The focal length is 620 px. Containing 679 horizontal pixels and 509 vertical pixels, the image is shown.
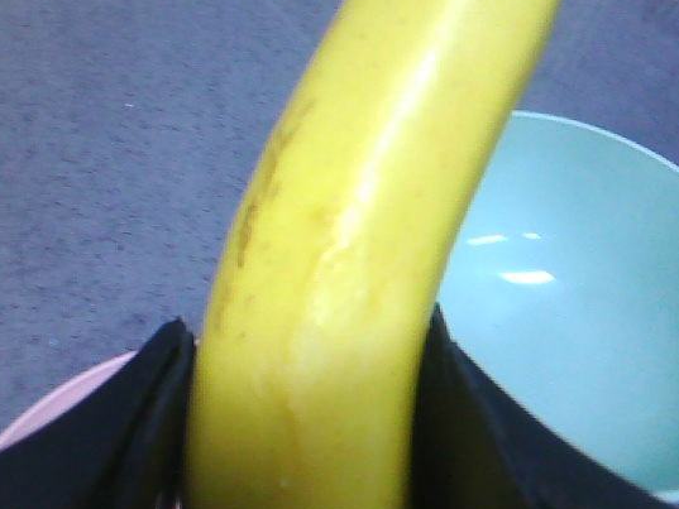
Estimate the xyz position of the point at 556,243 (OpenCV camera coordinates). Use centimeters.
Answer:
(12.3, -0.7, 35.7)

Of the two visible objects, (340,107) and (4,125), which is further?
(4,125)

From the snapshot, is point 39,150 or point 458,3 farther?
point 39,150

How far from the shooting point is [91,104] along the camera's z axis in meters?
0.423

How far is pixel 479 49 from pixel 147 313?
0.265 metres

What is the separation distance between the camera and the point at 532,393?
1.062ft

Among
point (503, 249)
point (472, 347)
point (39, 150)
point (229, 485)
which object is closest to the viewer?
point (229, 485)

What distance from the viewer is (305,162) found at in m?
0.101

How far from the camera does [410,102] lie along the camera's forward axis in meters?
0.102

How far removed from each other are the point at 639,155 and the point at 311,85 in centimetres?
26.6

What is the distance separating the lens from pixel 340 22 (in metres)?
0.111

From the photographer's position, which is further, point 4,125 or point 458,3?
point 4,125

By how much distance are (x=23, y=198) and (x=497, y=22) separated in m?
0.335

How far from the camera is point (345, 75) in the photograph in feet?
0.342

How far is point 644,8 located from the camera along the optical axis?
0.631 metres

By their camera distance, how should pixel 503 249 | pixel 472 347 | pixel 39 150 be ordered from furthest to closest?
pixel 39 150 > pixel 503 249 > pixel 472 347

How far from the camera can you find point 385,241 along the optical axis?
99 mm

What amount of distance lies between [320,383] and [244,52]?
43.7 centimetres

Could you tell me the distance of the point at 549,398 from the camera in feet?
1.060

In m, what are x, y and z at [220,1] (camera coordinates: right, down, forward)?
(-0.102, -0.218, 0.526)

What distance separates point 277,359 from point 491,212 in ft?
0.927

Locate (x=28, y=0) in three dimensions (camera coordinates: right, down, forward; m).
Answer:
(-0.249, -0.203, 0.485)

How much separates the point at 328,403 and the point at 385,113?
47 mm
